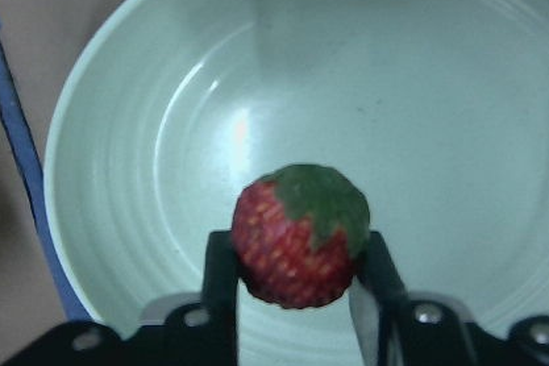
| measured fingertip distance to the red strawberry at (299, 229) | 3 cm |
